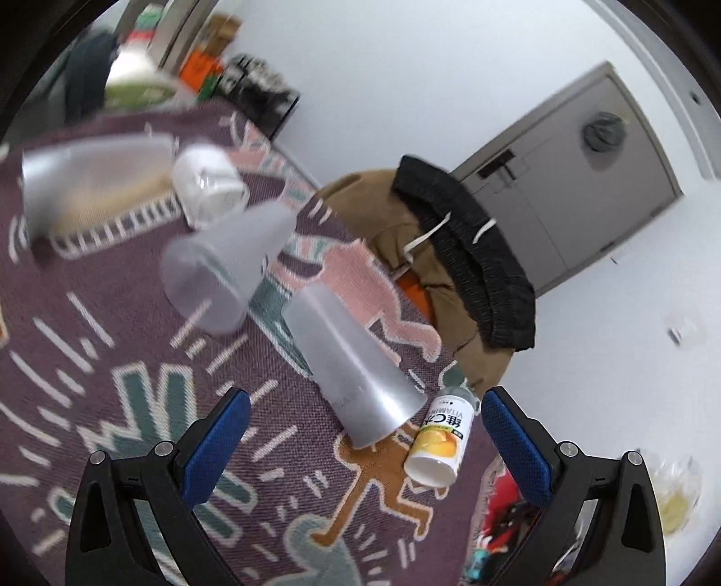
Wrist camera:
Is the frosted plastic cup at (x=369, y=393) narrow enough to fit between the fingers when they open to 0.1 m? (Y/N)
Answer: Y.
Could you work out how the frosted plastic cup at (x=369, y=393) must move to reach the patterned table cloth at (x=291, y=525), in terms of the camera's left/right, up/down and forward/back? (Unit: m)
Answer: Left 0.065 m, then down 0.113 m, then back 0.045 m.
